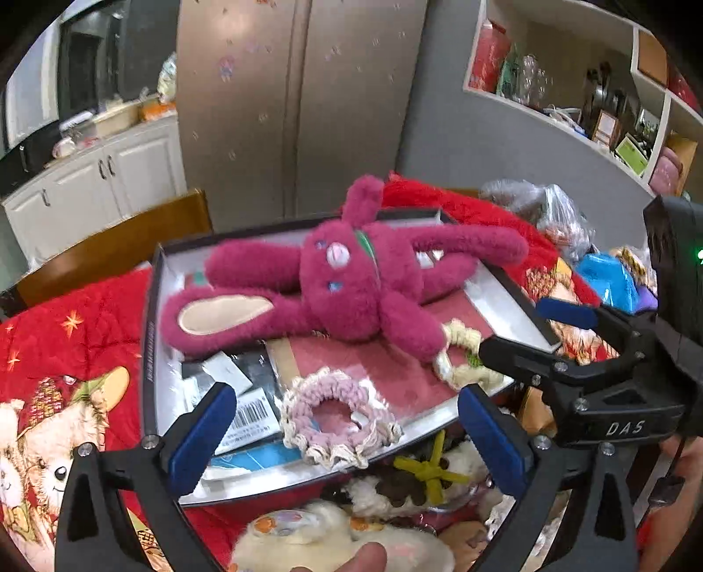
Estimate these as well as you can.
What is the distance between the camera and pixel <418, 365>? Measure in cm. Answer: Pixel <418, 365> sits about 19.3cm away.
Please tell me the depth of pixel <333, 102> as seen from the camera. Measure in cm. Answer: Approximately 79.5cm.
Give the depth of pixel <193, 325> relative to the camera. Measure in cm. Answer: Close to 16.1cm.
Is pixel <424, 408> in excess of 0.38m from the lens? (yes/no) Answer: no
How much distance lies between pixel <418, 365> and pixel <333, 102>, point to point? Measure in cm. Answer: I get 99.7cm.
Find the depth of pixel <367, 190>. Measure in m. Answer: 0.199m.
